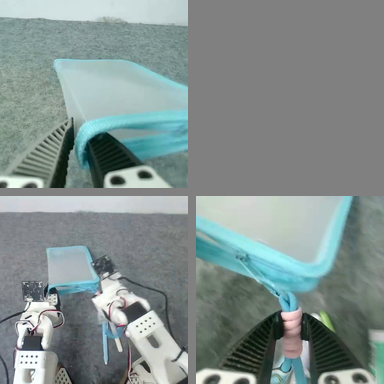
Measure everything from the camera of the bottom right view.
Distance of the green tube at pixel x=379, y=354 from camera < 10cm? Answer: No.
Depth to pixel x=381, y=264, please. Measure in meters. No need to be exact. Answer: 0.22m.
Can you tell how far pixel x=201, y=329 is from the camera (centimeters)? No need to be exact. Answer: 22cm.
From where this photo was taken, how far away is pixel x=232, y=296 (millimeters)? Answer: 223mm.
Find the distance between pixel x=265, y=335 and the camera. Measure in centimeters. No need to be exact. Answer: 10cm.
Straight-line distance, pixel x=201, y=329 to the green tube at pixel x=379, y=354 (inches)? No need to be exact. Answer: 8in.
